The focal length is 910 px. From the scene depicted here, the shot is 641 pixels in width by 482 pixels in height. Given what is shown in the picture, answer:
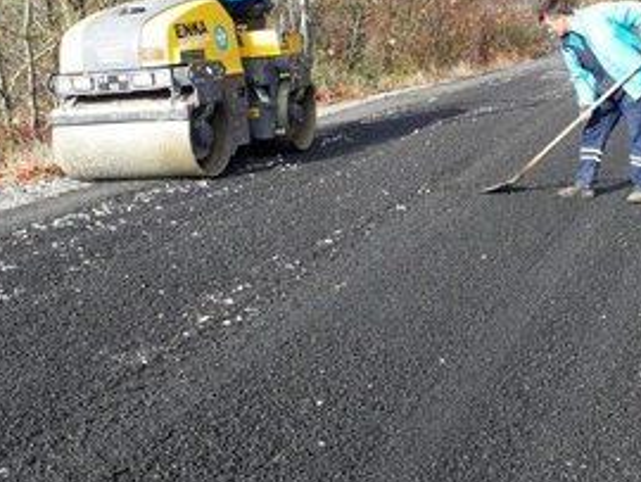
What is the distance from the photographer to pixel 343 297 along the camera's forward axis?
410 centimetres

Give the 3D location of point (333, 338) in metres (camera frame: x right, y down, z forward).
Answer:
(0.06, 0.38, 3.65)

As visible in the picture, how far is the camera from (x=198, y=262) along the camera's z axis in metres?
4.71

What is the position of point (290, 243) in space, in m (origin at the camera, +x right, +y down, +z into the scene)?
(-0.14, 0.01, 4.97)

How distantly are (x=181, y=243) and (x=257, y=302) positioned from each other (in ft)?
3.60

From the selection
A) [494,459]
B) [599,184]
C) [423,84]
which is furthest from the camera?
[423,84]

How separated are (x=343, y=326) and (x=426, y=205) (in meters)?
2.05

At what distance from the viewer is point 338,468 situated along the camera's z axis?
2.71 m

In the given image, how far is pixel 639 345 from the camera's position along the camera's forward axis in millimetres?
3401

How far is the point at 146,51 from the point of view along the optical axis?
6276 mm

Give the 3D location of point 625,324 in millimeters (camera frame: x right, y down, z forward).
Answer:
(1251, 344, 3614)

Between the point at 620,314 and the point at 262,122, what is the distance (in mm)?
4205

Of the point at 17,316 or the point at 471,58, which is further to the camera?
the point at 471,58

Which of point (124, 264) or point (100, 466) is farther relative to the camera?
point (124, 264)

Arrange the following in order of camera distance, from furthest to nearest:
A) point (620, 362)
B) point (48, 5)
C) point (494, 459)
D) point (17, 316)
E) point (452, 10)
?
point (452, 10) > point (48, 5) > point (17, 316) > point (620, 362) > point (494, 459)

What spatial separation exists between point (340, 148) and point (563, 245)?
368 centimetres

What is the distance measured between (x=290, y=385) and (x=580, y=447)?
1048 millimetres

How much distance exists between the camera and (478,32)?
22994 millimetres

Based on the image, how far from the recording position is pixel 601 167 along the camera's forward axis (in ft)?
21.8

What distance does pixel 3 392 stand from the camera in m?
3.31

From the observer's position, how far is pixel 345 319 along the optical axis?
3.84 m

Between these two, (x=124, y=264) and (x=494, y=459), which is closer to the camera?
(x=494, y=459)

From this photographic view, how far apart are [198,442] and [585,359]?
1.41 m
